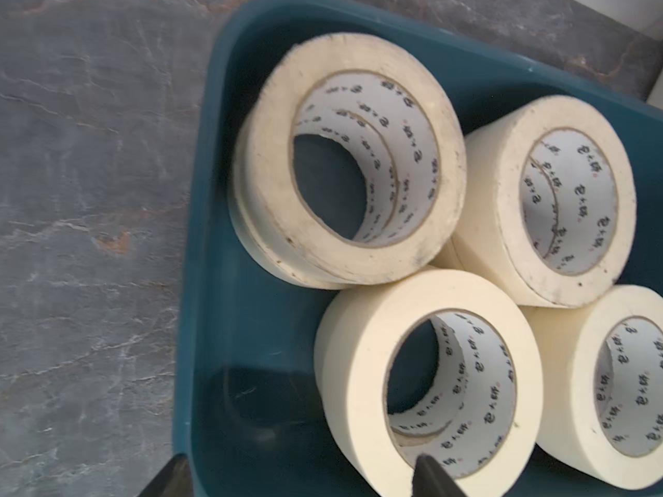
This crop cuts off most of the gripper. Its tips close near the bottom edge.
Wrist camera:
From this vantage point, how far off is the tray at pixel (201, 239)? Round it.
15 cm.
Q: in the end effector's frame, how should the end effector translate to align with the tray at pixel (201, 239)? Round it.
Left: 4 cm; up: 3 cm.
